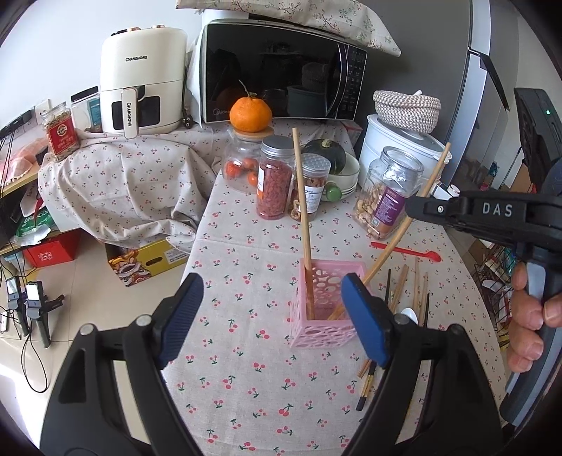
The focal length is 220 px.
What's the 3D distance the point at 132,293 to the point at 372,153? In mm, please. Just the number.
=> 785
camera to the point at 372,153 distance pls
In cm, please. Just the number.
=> 43.8
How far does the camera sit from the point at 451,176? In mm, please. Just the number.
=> 472
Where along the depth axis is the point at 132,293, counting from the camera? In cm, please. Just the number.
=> 55.9
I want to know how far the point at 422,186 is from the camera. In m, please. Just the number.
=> 0.390
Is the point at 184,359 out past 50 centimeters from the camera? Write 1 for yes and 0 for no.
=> 0
